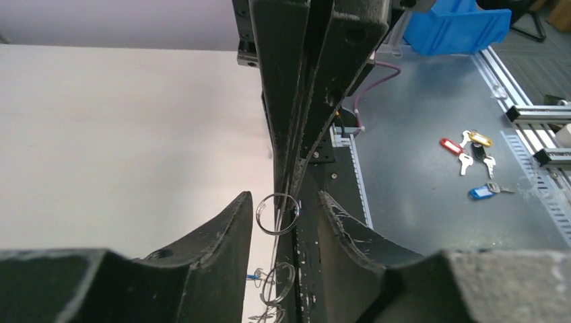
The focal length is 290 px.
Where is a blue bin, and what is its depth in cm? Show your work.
Pixel: (456, 28)
Edges: (407, 27), (509, 27)
Size in the image = 509 - 407 = 102 px
True size ~ 25.5 cm
Depth = focal length * true size / size in the image = 290 * 25.5 / 102 = 72.5 cm
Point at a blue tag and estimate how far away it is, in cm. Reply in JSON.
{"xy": [481, 193], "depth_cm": 52.4}
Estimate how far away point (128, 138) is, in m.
0.559
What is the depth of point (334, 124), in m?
0.604
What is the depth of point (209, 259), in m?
0.067
